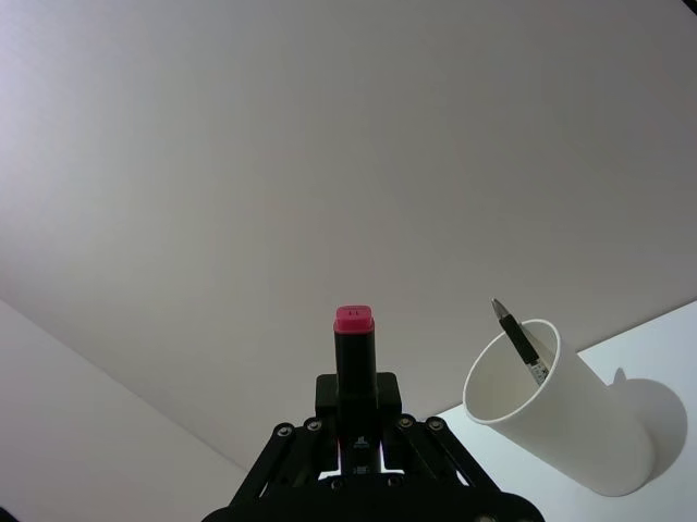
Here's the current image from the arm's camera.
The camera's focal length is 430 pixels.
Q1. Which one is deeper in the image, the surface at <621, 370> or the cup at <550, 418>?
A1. The surface at <621, 370>.

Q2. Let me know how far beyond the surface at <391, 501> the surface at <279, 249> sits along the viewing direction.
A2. 39.6cm.

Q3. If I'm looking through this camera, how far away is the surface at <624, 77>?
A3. 28.6cm.

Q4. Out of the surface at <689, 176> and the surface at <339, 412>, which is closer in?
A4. The surface at <339, 412>.

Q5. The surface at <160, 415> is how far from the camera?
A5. 81.9cm.

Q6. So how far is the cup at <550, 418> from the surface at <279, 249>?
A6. 32.9cm.

